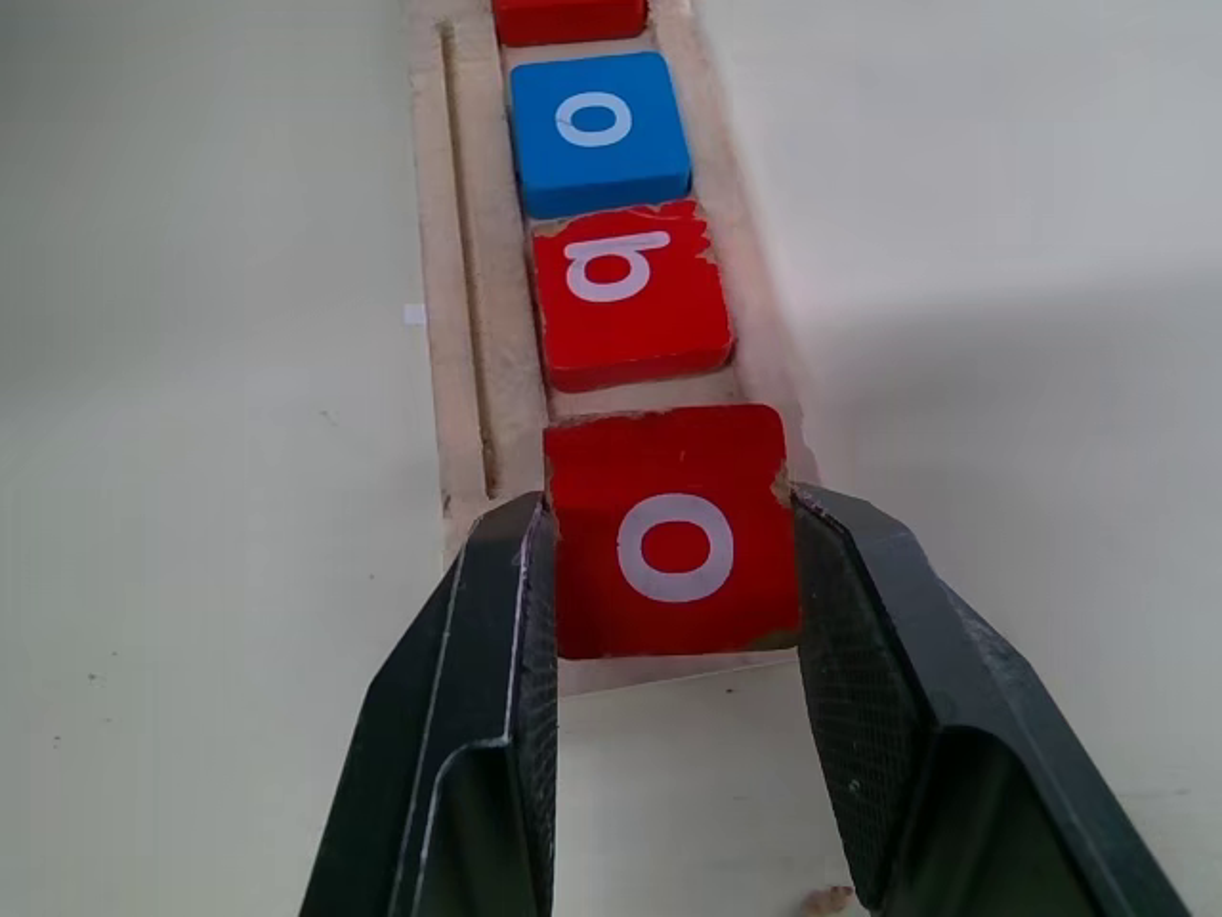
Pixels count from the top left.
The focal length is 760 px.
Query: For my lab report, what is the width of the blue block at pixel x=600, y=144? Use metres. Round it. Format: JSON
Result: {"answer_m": 0.03}
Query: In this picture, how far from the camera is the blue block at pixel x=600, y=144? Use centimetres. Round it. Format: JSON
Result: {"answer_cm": 14}
